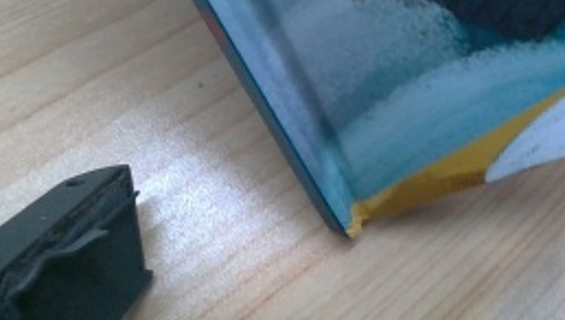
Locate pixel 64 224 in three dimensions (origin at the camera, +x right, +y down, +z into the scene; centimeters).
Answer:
(-3.1, 0.9, 7.1)

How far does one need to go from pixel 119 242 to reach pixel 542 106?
85 mm

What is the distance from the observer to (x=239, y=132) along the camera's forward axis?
0.367 ft

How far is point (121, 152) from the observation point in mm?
108

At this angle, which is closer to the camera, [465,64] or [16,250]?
[16,250]

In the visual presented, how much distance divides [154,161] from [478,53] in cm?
7.2

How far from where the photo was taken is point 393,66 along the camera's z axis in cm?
9.8

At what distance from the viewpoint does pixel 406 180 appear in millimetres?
102

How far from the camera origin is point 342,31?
9.7 centimetres

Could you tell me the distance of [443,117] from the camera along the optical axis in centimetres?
9.9

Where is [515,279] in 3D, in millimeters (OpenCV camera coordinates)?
(55, 28, 105)

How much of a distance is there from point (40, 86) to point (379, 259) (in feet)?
0.277

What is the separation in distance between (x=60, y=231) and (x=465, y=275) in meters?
0.083

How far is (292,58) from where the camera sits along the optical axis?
10.0 centimetres

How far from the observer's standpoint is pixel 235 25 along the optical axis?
9.6cm

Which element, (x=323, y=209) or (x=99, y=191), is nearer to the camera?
(x=99, y=191)

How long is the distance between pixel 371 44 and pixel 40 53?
0.244 feet

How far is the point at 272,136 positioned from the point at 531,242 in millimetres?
67

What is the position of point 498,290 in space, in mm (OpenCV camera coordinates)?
(50, 30, 103)

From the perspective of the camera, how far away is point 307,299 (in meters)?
0.100
